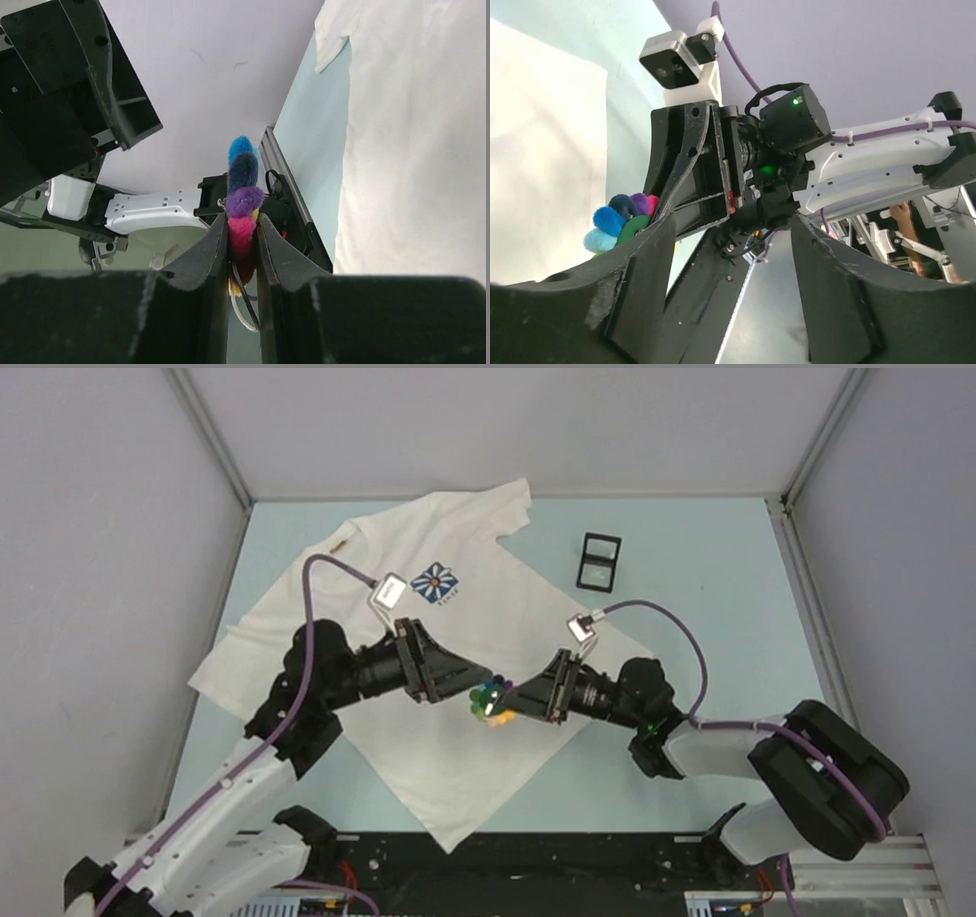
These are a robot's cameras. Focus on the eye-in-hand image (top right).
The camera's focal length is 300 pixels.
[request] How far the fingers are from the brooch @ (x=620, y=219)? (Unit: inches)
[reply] The gap is 3.2 inches.
